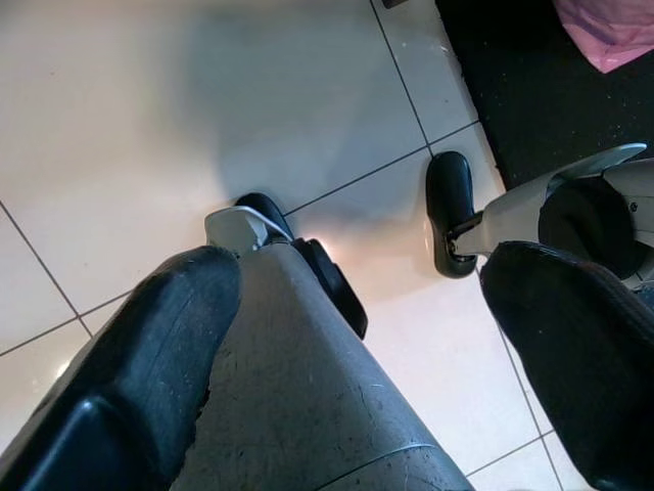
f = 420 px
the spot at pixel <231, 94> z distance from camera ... 55.4 centimeters
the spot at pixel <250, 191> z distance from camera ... 57.7 centimeters
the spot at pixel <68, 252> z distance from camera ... 54.9 centimeters
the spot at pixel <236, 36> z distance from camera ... 54.3 centimeters
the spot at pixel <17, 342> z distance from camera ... 56.2 centimeters
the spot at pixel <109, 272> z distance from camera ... 55.9 centimeters
